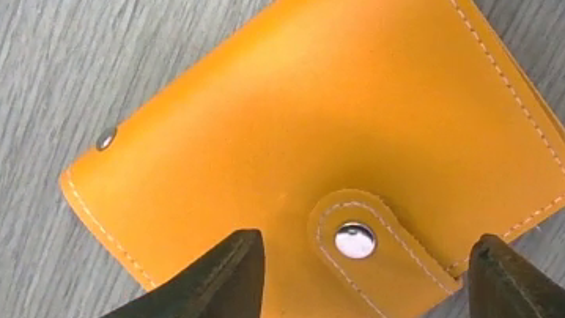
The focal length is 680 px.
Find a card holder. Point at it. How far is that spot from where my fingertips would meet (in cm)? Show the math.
Where the fingertips would meet: at (360, 248), depth ≈ 14.9 cm
Card holder: at (356, 134), depth ≈ 15.1 cm
Forward = object depth - fingertip depth = 15.1 - 14.9 = 0.2 cm
Right of the fingertips ≈ -0.1 cm
Down from the fingertips ≈ -2.5 cm
Straight-line distance = √(forward² + right² + down²) = √(0.2² + (-0.1)² + (-2.5)²) = 2.5 cm
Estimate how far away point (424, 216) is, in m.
0.160
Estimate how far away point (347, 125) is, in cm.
15.0
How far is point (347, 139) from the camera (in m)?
0.151
